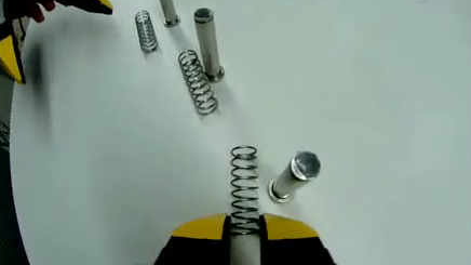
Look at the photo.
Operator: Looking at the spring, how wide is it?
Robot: approximately 0.016 meters
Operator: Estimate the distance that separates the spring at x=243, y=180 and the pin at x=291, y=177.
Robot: approximately 0.055 meters
